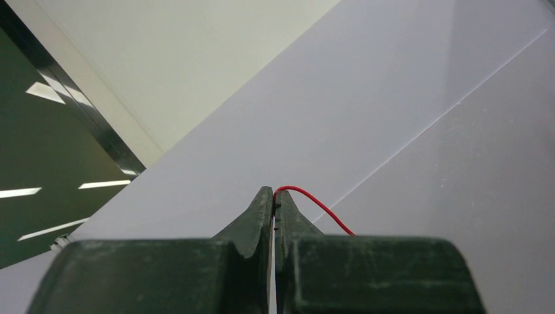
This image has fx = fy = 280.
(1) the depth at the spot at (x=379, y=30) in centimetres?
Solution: 66.0 centimeters.
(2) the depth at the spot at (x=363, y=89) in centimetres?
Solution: 66.2 centimeters.
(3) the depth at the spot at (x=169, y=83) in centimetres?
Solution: 72.9 centimeters.
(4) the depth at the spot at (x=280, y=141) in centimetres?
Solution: 66.8 centimeters.
